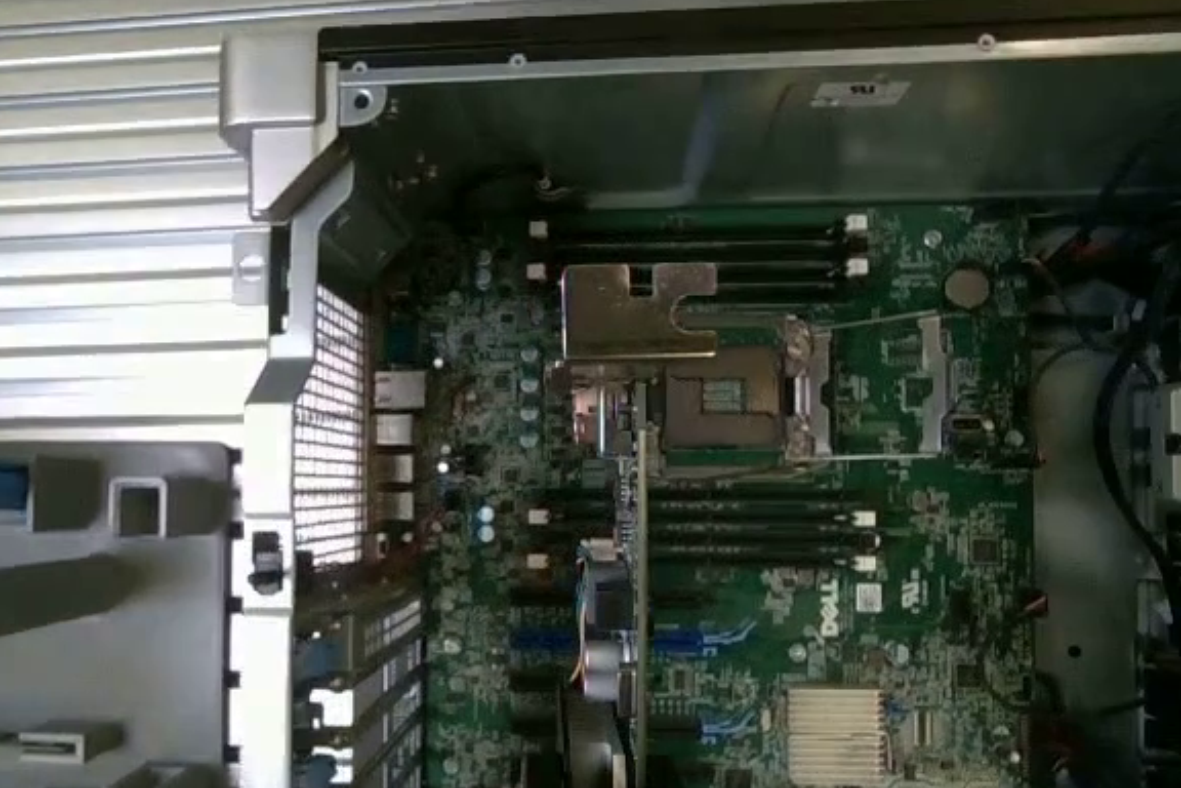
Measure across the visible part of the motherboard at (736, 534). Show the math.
True size ≈ 28.4 cm
Edge pixels: (425, 539), (1030, 531)
Size in the image = √((1030 − 425)² + (539 − 531)²) = 605 px
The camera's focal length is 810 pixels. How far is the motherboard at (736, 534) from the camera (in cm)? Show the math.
Distance from the camera = focal length × true size / size in the image = 810 × 28.4 / 605 = 38.0 cm
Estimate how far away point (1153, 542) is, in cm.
34.2
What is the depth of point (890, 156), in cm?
33.1
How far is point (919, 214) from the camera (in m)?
0.380
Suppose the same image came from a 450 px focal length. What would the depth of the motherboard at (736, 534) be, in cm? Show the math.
Distance from the camera = focal length × true size / size in the image = 450 × 28.4 / 605 = 21.1 cm
